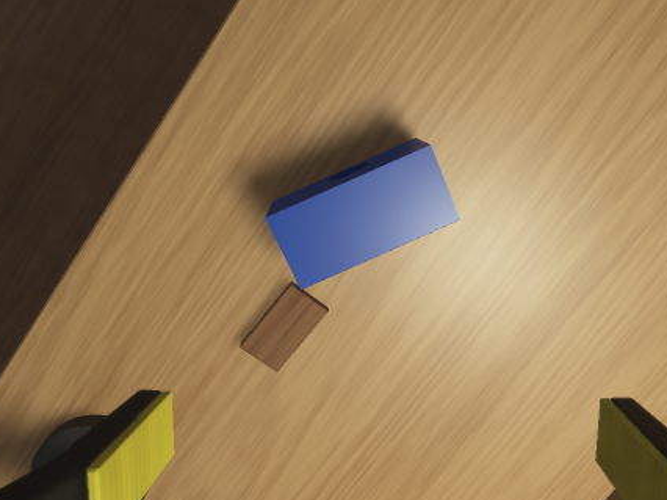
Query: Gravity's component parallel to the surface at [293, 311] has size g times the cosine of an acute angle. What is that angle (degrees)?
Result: 90 deg
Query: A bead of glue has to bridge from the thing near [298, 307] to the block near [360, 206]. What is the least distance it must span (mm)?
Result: 17 mm
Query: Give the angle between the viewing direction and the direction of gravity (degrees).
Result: 15 deg
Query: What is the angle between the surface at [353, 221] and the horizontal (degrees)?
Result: 0 deg
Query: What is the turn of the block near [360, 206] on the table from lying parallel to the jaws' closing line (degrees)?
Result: 24 deg
